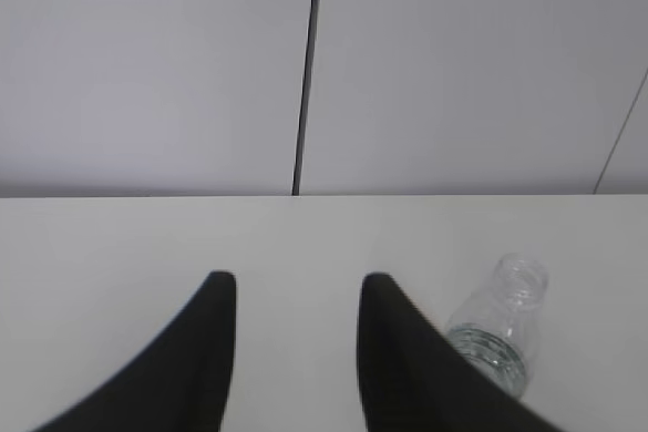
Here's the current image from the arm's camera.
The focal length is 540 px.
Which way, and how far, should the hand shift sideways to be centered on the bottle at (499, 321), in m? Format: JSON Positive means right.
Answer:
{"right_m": 0.122}
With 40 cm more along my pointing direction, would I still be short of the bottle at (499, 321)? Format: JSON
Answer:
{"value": false}
